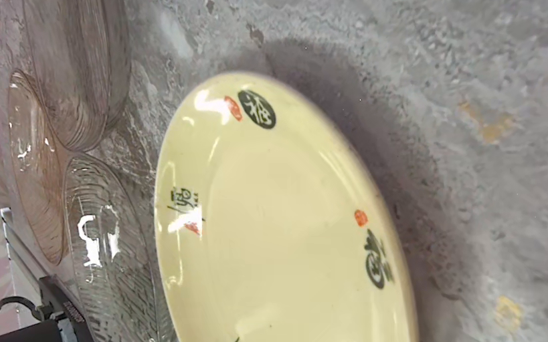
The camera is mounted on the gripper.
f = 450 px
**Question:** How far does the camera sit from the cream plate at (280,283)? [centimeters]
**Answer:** Maybe 18.8 centimeters.

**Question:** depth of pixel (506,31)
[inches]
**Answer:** That's 4.2 inches.

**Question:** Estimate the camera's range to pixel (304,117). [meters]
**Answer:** Depth: 0.139 meters.

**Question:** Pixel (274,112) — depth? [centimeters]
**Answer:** That's 16.1 centimeters.

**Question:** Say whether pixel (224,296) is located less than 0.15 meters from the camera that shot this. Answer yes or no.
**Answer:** No

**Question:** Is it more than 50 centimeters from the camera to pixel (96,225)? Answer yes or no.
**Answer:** No

